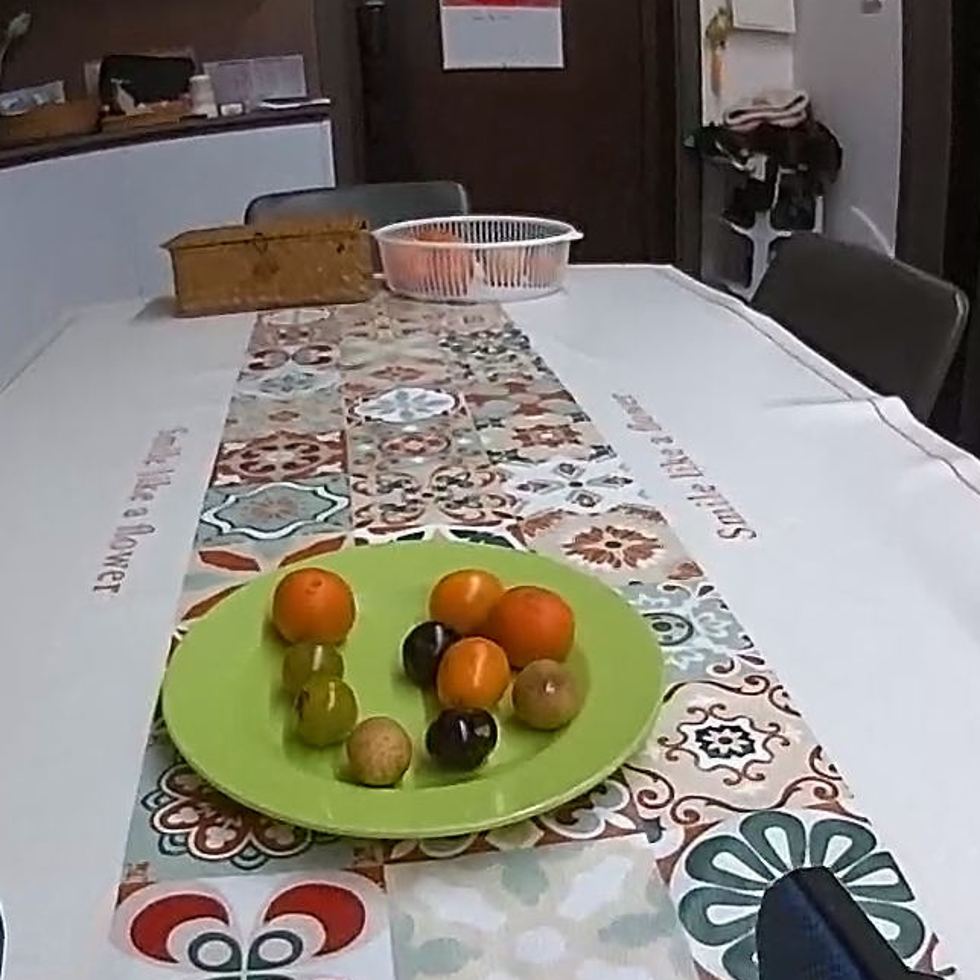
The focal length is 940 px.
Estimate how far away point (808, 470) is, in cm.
61.5
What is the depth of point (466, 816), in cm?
32.4
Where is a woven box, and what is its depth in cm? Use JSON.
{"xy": [276, 265], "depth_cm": 110.3}
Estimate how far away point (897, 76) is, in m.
1.584
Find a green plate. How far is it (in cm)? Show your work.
Position in the image: (224, 705)
Edge pixels: (163, 690), (662, 690)
Size in pixels = 662 - 163 = 499 px
Actual size ~ 21.4 cm
Distance = focal length * actual size / size in pixels = 940 * 21.4 / 499 = 40.3 cm
